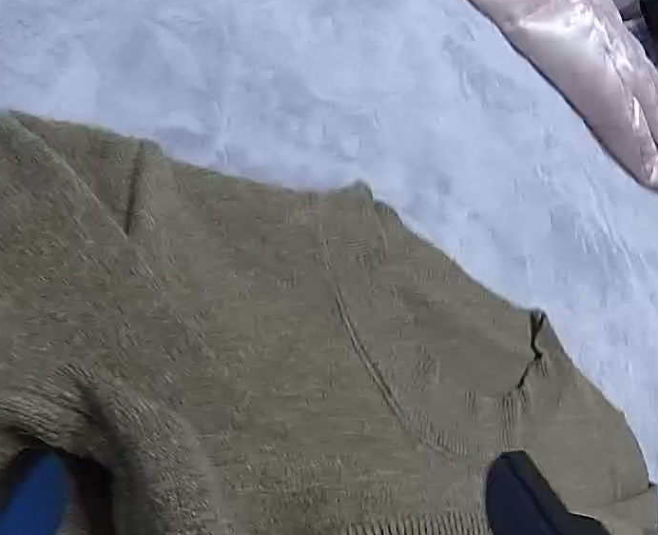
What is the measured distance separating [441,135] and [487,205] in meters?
0.046

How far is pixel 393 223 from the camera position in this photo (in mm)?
243

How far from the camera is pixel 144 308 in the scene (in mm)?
139

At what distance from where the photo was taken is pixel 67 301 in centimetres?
12.8

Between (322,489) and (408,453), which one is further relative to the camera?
(408,453)

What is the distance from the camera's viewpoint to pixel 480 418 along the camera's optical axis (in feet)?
0.800

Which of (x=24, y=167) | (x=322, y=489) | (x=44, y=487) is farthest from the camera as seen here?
(x=322, y=489)

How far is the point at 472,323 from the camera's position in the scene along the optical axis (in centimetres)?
26.1

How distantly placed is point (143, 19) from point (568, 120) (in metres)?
0.450

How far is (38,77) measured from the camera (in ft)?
0.500

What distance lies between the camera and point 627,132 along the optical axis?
1.931ft

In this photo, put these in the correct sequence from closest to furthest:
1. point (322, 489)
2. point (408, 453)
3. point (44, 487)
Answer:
point (44, 487), point (322, 489), point (408, 453)

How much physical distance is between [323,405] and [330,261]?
0.052 metres

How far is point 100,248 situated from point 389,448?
120 millimetres

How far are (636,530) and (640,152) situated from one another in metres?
0.475

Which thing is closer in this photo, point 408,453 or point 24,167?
point 24,167

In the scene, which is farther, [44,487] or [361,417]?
[361,417]

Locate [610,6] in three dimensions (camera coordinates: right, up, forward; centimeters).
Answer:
(49.0, 44.5, 84.4)

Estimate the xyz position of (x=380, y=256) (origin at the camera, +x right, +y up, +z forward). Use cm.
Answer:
(2.0, 0.4, 22.8)

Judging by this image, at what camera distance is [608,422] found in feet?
1.086

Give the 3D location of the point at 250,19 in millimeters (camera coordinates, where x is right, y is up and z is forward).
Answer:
(-32, 108, 237)

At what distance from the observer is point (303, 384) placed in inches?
7.07

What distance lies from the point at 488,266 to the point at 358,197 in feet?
0.334
